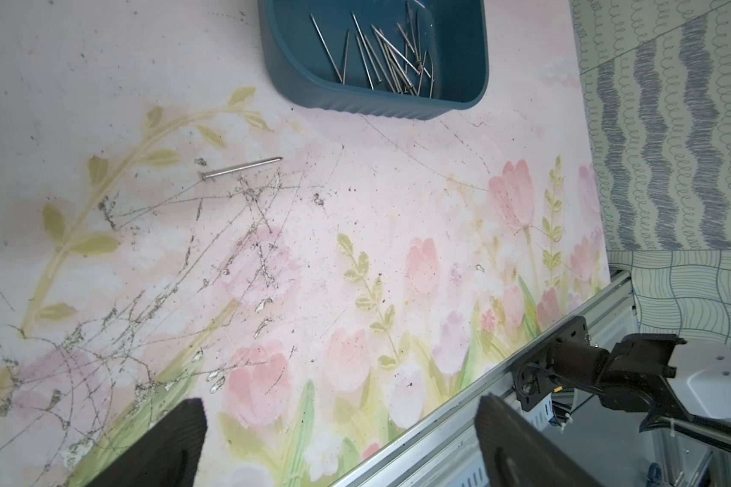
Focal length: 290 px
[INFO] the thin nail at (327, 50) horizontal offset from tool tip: 13mm left
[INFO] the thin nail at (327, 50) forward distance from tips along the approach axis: 292mm
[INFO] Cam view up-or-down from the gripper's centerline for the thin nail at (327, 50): Up
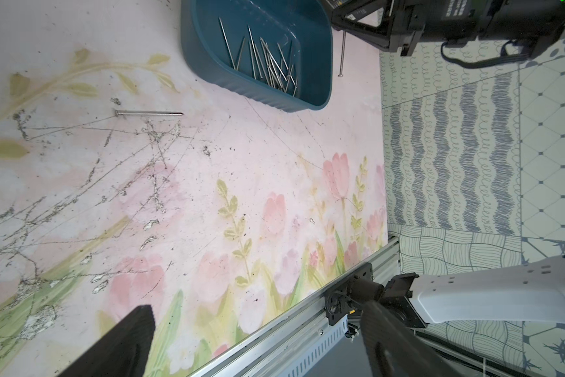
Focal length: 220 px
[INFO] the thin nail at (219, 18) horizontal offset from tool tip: 53mm left
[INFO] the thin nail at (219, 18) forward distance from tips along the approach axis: 313mm
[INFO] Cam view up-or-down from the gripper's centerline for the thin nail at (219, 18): Up
